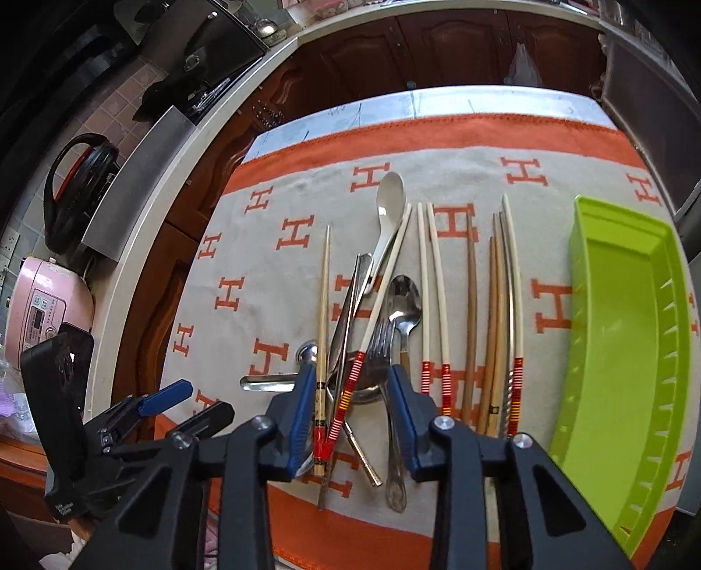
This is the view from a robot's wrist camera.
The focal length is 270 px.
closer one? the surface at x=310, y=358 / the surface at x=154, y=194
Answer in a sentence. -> Of the surface at x=310, y=358 and the surface at x=154, y=194, nearest the camera position is the surface at x=310, y=358.
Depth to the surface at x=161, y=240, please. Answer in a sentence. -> Looking through the camera, the surface at x=161, y=240 is about 15.4 inches away.
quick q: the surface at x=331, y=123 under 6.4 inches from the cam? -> no
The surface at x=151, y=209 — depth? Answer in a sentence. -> From the viewpoint of this photo, the surface at x=151, y=209 is 13.7 inches away.
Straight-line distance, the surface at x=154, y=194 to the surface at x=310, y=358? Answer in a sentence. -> The actual distance between the surface at x=154, y=194 and the surface at x=310, y=358 is close to 17.2 inches.
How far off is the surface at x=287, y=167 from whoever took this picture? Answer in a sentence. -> From the lens, the surface at x=287, y=167 is about 14.2 inches away.
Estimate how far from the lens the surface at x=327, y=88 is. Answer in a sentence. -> Relative to the camera, the surface at x=327, y=88 sits at a depth of 31.3 inches.
